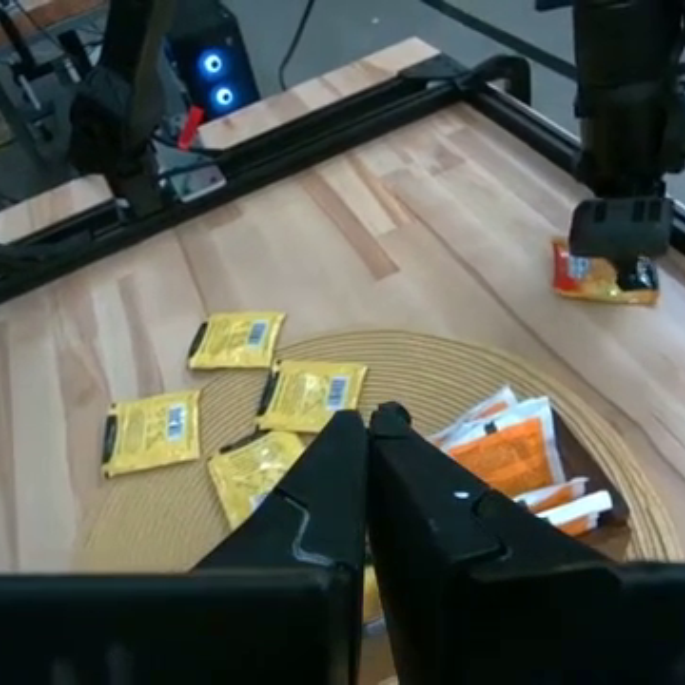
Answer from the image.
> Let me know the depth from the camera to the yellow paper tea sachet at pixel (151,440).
0.463 m.
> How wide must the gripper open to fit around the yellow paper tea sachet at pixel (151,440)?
0.074 m.
